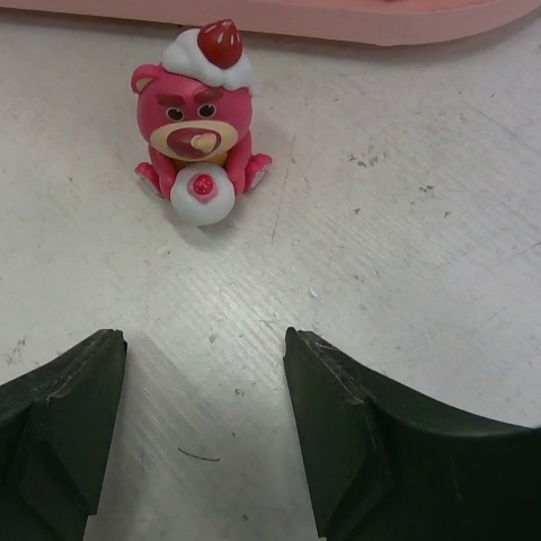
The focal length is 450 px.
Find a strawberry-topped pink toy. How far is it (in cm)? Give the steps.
Location: (194, 96)
Endpoints: (177, 38), (215, 222)
Size in the image = sqrt((215 - 177)^2 + (222 - 38)^2) = 188 px
Real size: about 5.8 cm
Depth = focal length * real size / size in the image = 450 * 5.8 / 188 = 13.9 cm
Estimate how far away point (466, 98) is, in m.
0.181
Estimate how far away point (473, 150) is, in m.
0.173
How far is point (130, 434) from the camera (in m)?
0.149
